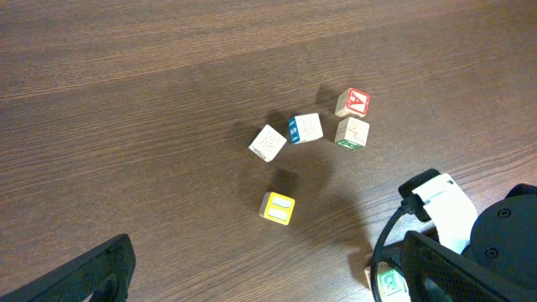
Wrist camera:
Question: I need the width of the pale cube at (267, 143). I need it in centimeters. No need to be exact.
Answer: roughly 3 cm

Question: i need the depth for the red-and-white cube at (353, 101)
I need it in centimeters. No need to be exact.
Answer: roughly 35 cm

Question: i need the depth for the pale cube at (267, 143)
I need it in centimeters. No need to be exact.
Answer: roughly 32 cm

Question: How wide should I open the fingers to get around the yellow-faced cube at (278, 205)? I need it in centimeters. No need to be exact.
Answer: roughly 3 cm

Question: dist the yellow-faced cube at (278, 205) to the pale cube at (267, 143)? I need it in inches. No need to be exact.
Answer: roughly 3 in

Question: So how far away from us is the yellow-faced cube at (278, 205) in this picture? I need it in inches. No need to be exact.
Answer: roughly 12 in

